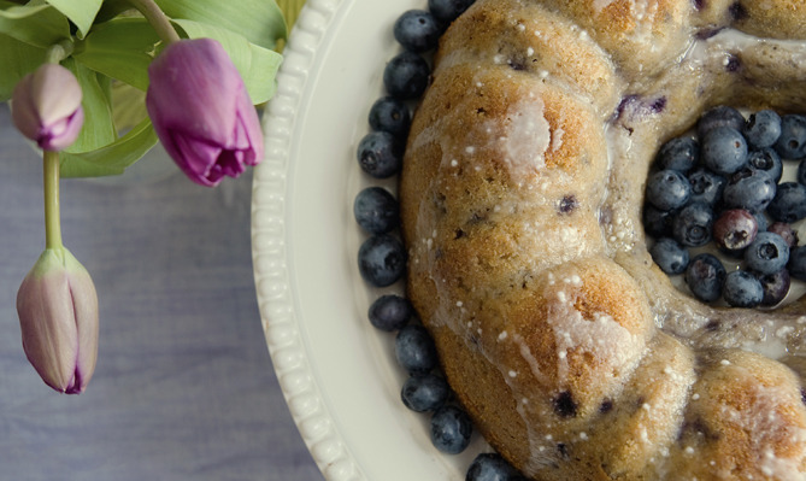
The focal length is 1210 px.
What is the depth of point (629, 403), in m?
0.52
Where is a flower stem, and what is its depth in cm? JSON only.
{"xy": [52, 200], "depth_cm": 40.1}
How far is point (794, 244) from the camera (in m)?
0.59
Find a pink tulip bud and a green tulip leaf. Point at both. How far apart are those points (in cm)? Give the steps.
Pink tulip bud: at (203, 111), depth ≈ 38.3 cm
Green tulip leaf: at (242, 58), depth ≈ 45.2 cm
Gap in the image plane ≈ 2.7 cm
Depth gap = 45.2 - 38.3 = 6.9 cm
Distance = √(gap in the image plane² + depth gap²) = √(2.7² + 6.9²) = 7.4 cm
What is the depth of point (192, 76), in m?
0.39
